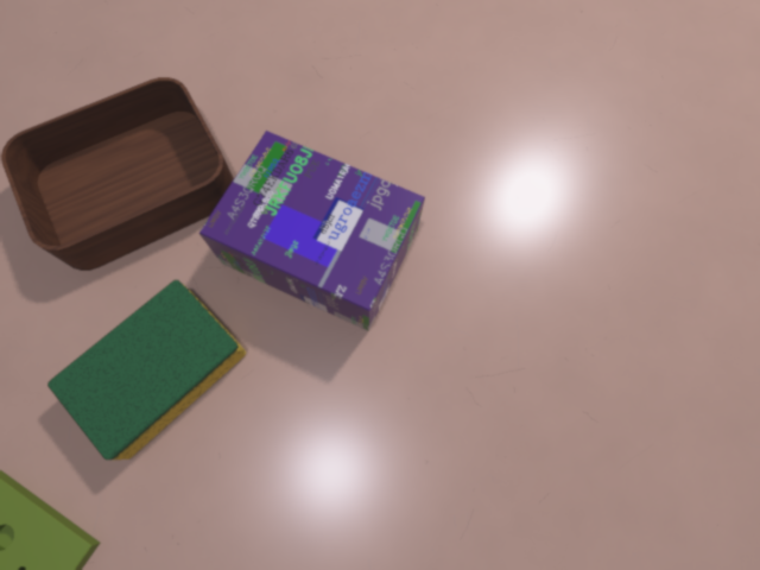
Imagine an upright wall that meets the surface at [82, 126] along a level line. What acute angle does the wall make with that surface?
0 deg
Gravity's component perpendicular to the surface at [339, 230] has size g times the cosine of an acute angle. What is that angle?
0 deg
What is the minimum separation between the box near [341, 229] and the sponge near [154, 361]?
2.9 centimeters
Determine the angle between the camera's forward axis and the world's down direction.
19 deg
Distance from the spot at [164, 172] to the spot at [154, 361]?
15.4 centimeters
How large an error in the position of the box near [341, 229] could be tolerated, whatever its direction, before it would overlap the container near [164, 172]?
1.9 centimeters
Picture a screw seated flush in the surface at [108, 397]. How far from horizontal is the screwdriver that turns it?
90 deg
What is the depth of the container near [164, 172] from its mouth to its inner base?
3.5 centimeters
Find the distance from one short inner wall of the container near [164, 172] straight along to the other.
12.9 centimeters
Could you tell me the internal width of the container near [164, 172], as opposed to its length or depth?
9.6 centimeters
